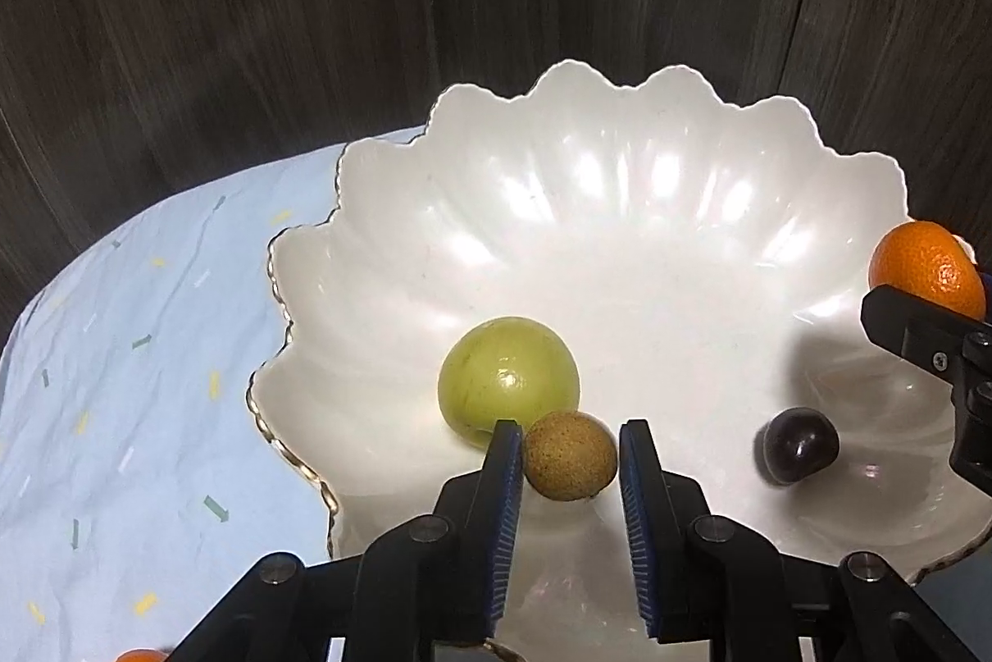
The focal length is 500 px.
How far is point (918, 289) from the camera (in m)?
0.124
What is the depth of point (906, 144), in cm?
28.8
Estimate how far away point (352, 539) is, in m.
0.108
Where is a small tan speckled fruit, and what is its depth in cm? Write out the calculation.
Pixel: (571, 455)
Edges: (571, 411), (571, 501)
Apparent size = 501 - 411 = 90 px
Actual size ≈ 2.0 cm
Depth = focal length * actual size / apparent size = 500 * 2.0 / 90 = 11.1 cm
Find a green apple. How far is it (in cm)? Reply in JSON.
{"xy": [507, 379], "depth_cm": 15.3}
